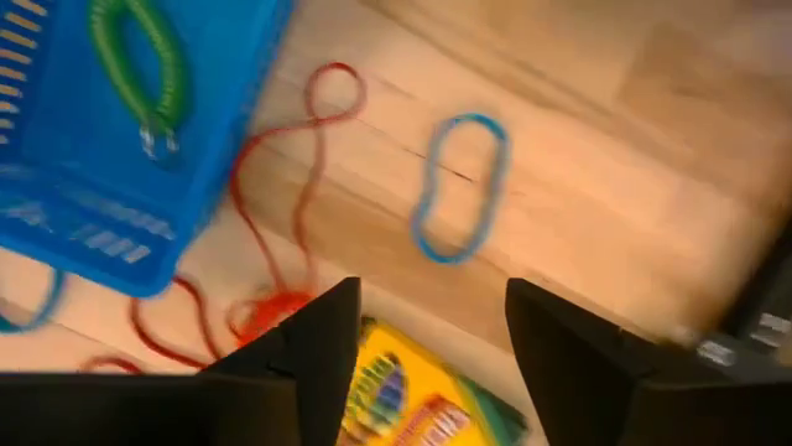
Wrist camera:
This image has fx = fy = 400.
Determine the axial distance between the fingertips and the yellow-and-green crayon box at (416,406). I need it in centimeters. The yellow-and-green crayon box at (416,406): 5.5 cm.
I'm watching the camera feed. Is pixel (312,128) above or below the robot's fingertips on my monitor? In the frame, pixel (312,128) is above the robot's fingertips.
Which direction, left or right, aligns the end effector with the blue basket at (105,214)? Confirmed: left.
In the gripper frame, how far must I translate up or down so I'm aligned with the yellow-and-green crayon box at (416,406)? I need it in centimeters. Go 9.5 cm down.
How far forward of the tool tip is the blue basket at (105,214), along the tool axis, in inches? The blue basket at (105,214) is 2.3 in ahead.
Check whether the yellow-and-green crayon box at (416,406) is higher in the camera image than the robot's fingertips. No.
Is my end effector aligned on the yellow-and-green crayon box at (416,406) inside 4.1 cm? no
